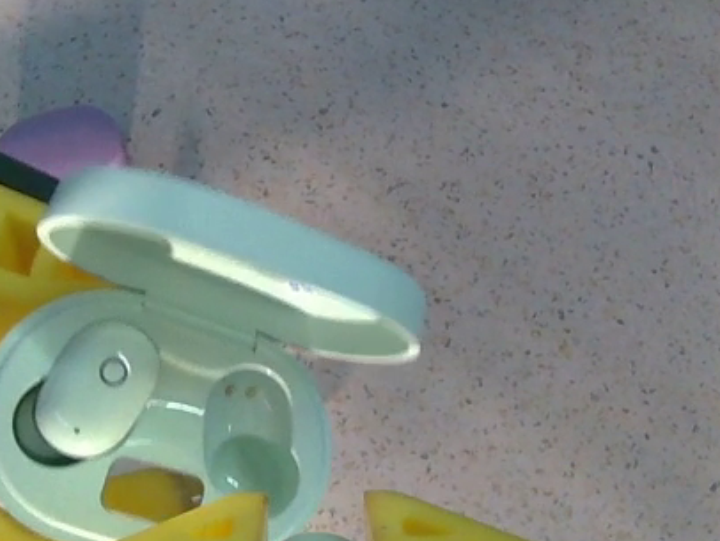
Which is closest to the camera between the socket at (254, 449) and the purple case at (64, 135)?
socket

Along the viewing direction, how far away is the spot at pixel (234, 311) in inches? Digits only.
4.8

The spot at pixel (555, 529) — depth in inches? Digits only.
11.9

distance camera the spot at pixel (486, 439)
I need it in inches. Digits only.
12.3

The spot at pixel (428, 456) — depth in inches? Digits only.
12.1

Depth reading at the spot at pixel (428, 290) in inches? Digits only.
13.1

